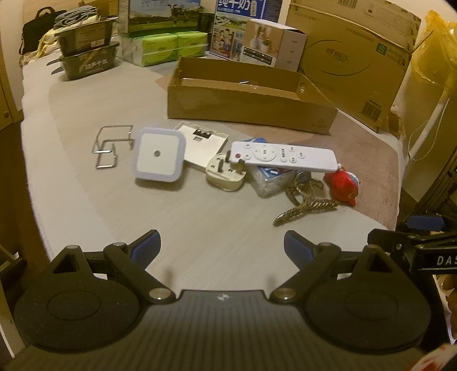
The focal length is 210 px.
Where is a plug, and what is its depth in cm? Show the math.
Position in the image: (226, 175)
Edge pixels: (210, 160), (242, 183)
Size in pixels = √((242 − 210)² + (183 − 160)²) = 39 px
Actual size ≈ 5.2 cm
Depth = focal length × actual size ÷ size in pixels = 210 × 5.2 ÷ 39 = 28.0 cm
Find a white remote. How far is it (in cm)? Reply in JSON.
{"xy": [284, 156], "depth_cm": 26.6}
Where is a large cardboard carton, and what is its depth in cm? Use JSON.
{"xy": [205, 89], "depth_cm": 33.1}
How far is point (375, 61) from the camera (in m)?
0.396
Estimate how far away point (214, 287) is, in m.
0.188
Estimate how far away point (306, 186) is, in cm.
29.3
